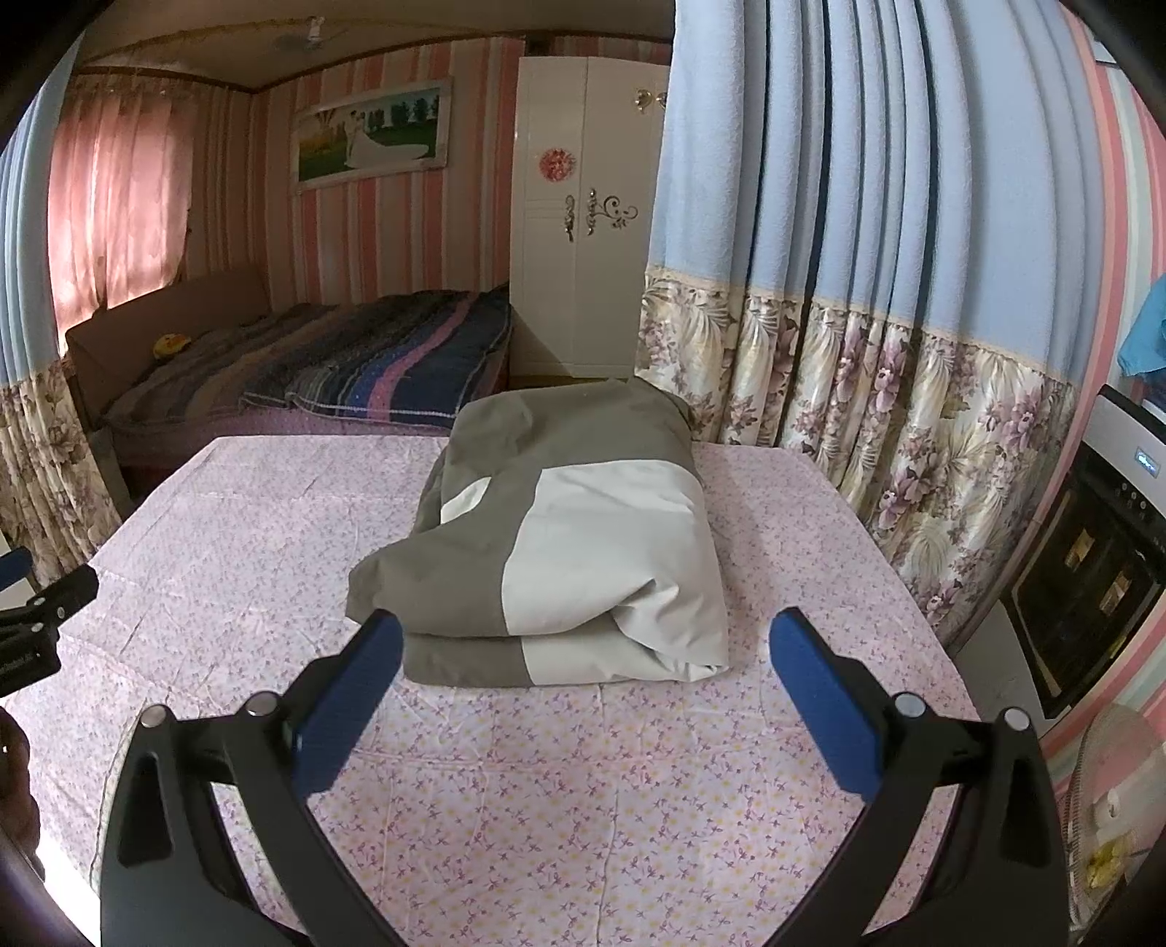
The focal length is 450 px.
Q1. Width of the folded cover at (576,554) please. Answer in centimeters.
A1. About 23.4 cm, judging by the image.

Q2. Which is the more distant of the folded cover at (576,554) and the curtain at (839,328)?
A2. The curtain is the more distant one.

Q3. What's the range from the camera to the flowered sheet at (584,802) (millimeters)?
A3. Around 227 mm.

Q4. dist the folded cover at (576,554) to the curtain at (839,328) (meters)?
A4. My estimate is 0.538 m.

